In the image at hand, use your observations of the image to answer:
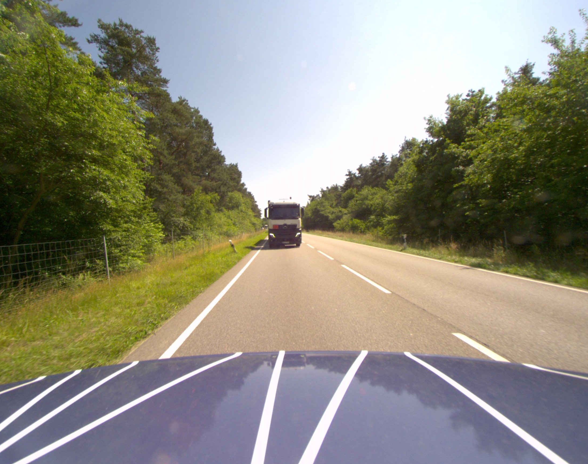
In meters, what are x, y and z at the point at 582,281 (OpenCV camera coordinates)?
(7.89, 1.37, 7.13)

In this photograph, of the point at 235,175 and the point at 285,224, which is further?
the point at 235,175

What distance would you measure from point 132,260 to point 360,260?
34.8 ft

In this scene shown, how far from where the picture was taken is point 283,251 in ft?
53.3

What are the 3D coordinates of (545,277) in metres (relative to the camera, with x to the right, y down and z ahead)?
(6.66, 1.22, 6.86)

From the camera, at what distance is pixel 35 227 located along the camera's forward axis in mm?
8961

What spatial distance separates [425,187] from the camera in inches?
827

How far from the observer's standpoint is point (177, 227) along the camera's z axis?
2314cm

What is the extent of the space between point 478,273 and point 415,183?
16.0 metres

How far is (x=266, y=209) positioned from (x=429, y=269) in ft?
38.7

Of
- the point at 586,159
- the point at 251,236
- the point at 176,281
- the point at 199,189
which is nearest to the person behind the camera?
the point at 176,281

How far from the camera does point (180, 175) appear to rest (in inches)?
1039

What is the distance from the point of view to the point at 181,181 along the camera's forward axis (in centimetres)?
2788

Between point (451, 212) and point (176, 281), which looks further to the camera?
point (451, 212)

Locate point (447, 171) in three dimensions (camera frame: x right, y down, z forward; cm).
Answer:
(1131, -447, 1864)

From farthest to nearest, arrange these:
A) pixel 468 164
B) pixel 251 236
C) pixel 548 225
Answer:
pixel 251 236 > pixel 468 164 > pixel 548 225

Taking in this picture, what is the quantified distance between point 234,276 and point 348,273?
156 inches

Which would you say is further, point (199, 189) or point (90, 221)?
point (199, 189)

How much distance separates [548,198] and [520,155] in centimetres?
294

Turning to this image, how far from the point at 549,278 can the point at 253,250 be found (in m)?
14.5

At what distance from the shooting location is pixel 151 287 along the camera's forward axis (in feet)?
21.8

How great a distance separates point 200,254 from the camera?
40.2 feet

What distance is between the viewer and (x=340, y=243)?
22.5 m
